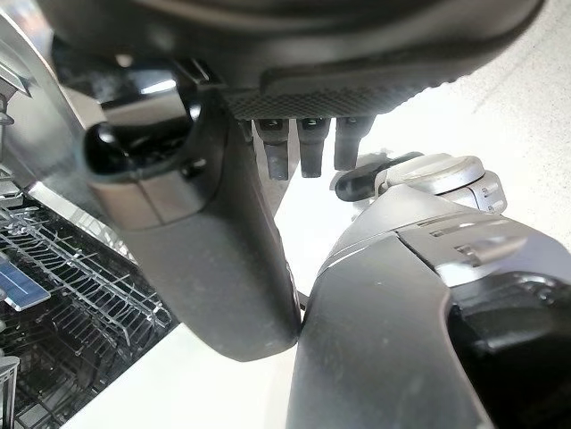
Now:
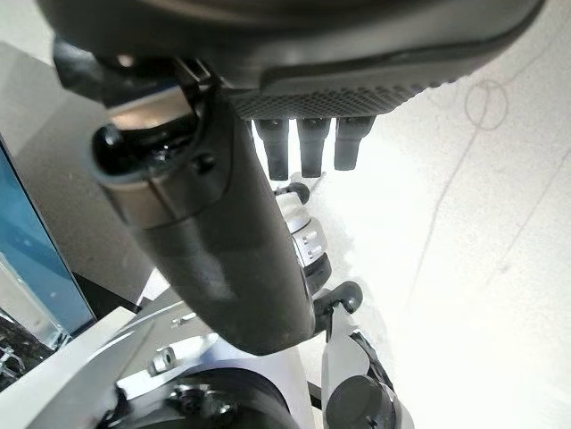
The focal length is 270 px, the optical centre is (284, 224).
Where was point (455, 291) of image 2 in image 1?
out of view
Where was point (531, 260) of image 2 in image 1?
out of view
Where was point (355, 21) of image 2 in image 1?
on the gripper
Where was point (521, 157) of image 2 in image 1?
out of view
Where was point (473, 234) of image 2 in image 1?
out of view
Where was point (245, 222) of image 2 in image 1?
on the gripper
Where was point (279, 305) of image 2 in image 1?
on the gripper
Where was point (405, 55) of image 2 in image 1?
on the gripper
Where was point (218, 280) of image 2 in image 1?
on the gripper
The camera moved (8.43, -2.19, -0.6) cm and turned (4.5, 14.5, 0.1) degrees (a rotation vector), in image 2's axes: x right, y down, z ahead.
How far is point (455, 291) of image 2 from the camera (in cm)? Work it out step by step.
In image 1: out of view, so can't triangulate
Depth by eye ~ 66.6 cm
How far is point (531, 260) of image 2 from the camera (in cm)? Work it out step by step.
In image 1: out of view, so can't triangulate
Depth by eye ~ 64.3 cm
